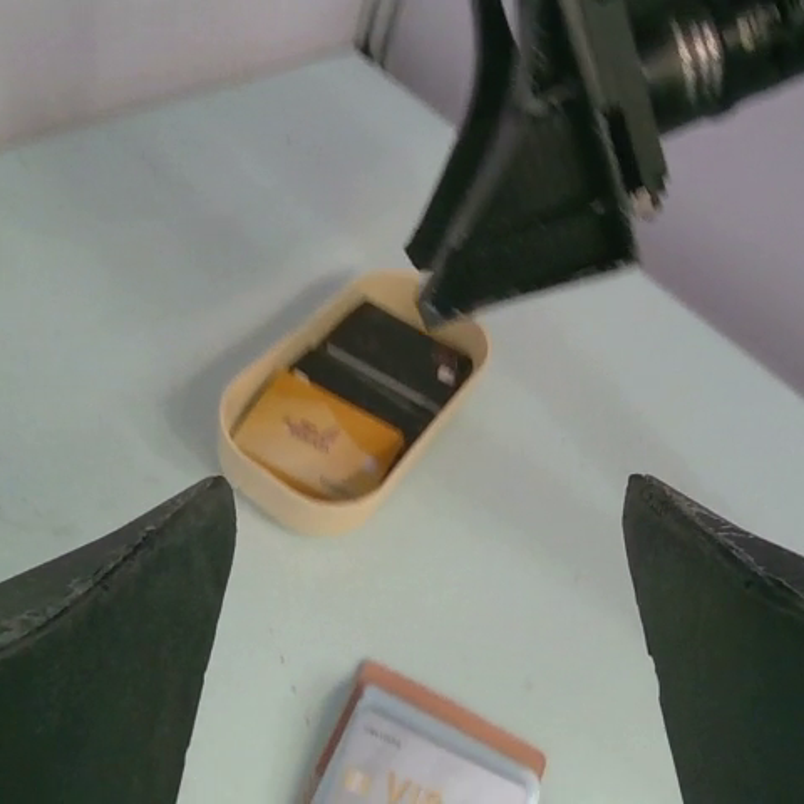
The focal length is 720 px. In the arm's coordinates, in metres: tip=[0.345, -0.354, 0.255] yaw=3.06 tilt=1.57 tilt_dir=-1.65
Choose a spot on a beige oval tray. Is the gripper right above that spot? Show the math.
Beige oval tray: pixel (315, 518)
Where the gripper would land: (272, 767)
Gap right in the picture ≈ 0.004 m
Gap up in the picture ≈ 0.116 m
Picture right, in the arm's axes = (cos(yaw), sin(yaw)) = (cos(3.06), sin(3.06)) = (-0.997, 0.082)
Picture up, in the arm's axes = (-sin(yaw), cos(yaw)) = (-0.082, -0.997)
Move = gap right · picture right + gap up · picture up = 0.004 · (-0.997, 0.082) + 0.116 · (-0.082, -0.997) = (-0.014, -0.115) m
Goal = tip + move = (0.345, -0.354) + (-0.014, -0.115) = (0.331, -0.469) m
Length of the move = √((-0.014)² + (-0.115)²) = 0.116 m
Lined up (within 0.02 m)? 0.116 ≥ 0.02, so no
